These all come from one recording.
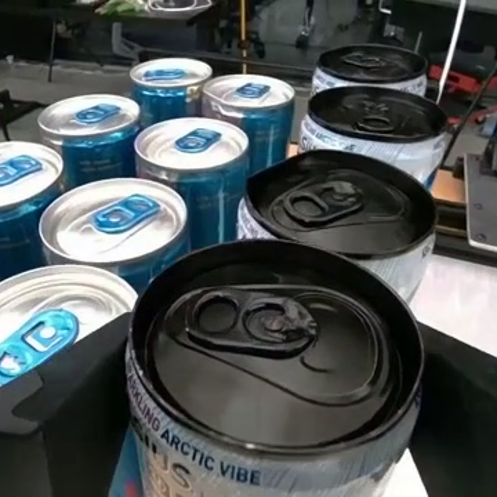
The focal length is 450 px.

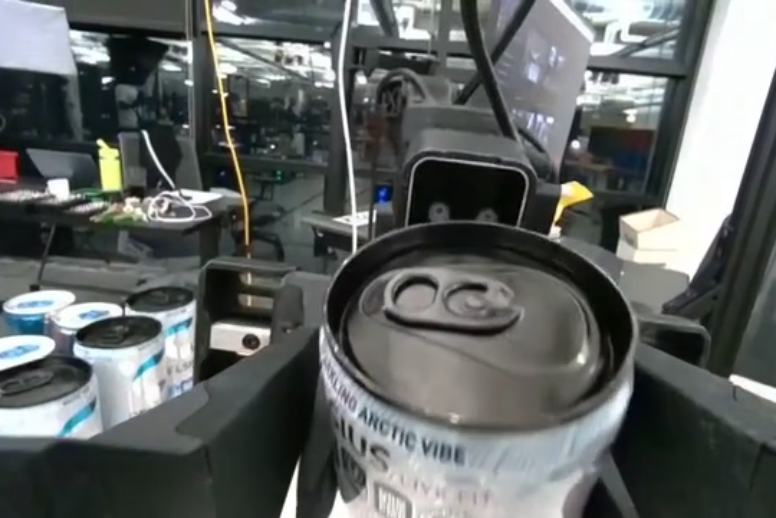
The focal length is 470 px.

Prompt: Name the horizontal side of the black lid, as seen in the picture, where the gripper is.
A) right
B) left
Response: A

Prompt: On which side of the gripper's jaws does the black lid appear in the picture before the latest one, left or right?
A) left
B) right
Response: B

